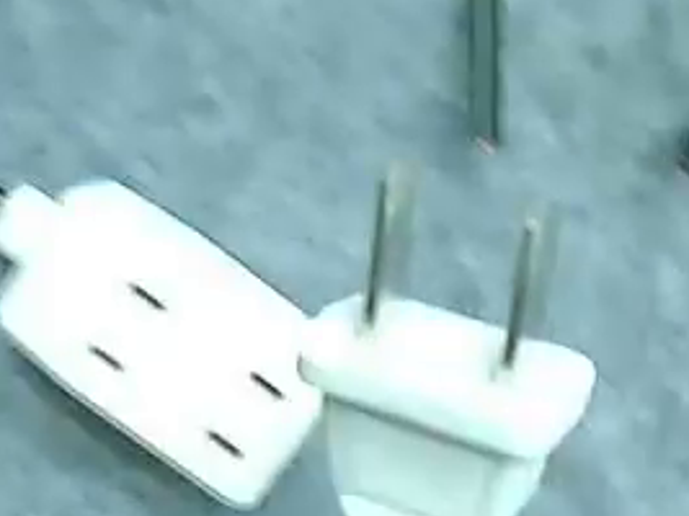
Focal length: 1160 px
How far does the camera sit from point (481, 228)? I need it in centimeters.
19.5 cm
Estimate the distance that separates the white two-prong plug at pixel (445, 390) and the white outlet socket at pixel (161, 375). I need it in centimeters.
9.1 cm
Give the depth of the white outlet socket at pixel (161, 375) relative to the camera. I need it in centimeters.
18.6 cm
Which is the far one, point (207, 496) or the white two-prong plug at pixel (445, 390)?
point (207, 496)
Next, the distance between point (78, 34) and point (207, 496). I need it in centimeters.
8.0 cm
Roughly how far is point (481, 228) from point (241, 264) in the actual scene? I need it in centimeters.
4.0 cm
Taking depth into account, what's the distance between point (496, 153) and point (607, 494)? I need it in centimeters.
6.3 cm
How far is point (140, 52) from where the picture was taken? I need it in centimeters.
19.5 cm
